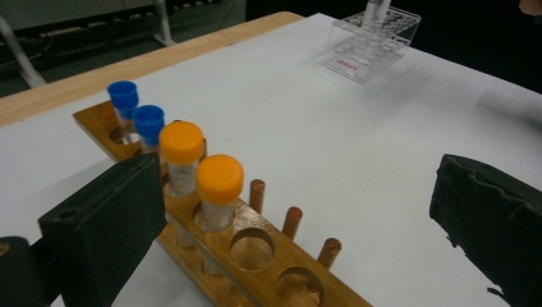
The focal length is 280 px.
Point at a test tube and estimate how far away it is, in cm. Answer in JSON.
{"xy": [147, 113], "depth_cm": 15.3}
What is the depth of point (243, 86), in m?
0.40
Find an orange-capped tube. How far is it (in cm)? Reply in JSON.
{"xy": [182, 134], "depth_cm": 13.6}
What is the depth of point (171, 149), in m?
0.13
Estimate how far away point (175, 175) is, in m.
0.15
